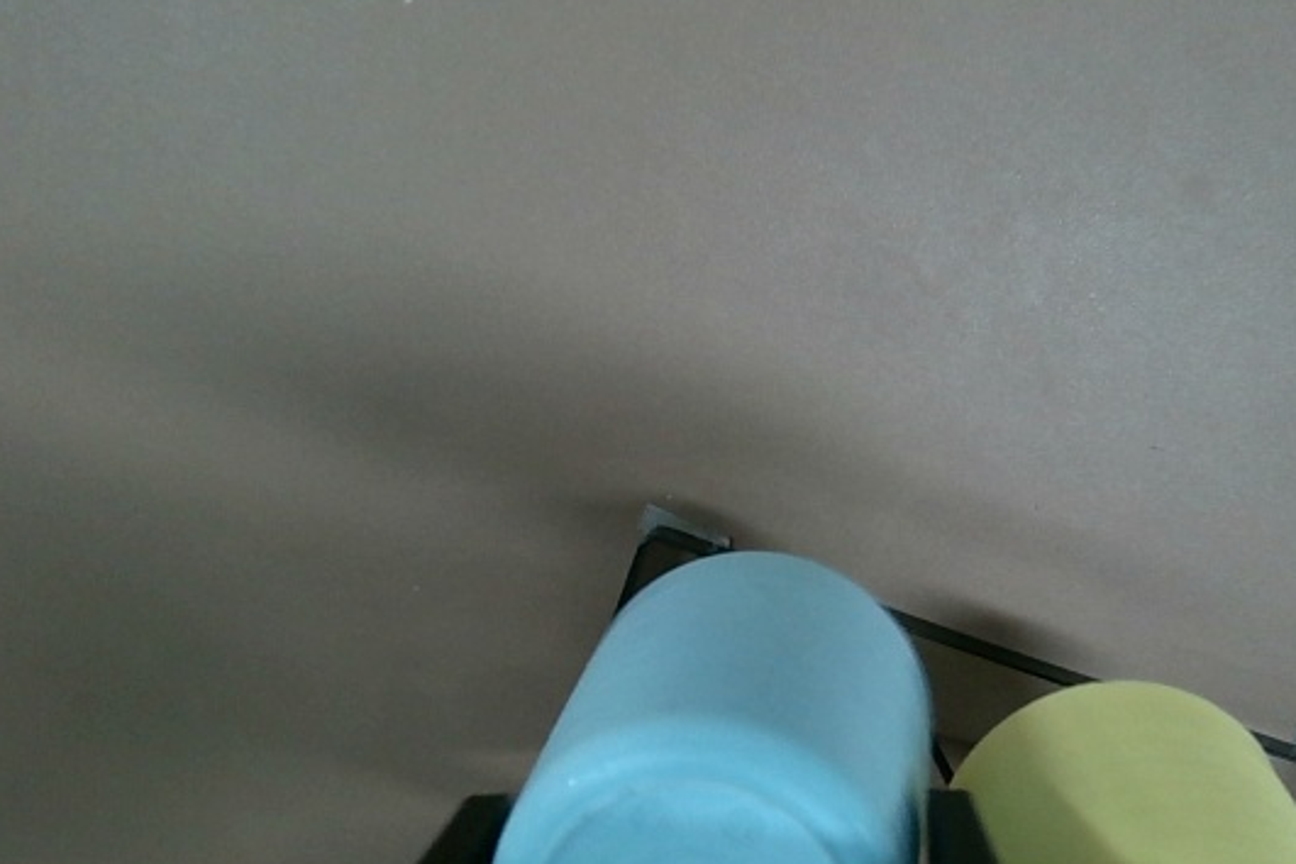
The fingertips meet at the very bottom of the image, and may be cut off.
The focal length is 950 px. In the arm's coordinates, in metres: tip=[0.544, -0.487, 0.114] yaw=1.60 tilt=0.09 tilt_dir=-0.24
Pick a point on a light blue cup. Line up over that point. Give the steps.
Light blue cup: pixel (711, 845)
Where the gripper would land: (721, 829)
Offset right in the image: about 0.003 m
Offset up in the image: about 0.020 m
Image right, in the arm's axes = (cos(yaw), sin(yaw)) = (cos(1.60), sin(1.60)) = (-0.029, 1.000)
Image up, in the arm's axes = (-sin(yaw), cos(yaw)) = (-1.000, -0.029)
Move = offset right * image right + offset up * image up = 0.003 * (-0.029, 1.000) + 0.020 * (-1.000, -0.029) = (-0.020, 0.002) m
New position = tip + move = (0.544, -0.487) + (-0.020, 0.002) = (0.524, -0.485) m
Length of the move = sqrt((-0.020)^2 + 0.002^2) = 0.02010 m
Already lined up (within 0.02 m)? 0.02010 >= 0.02, so no
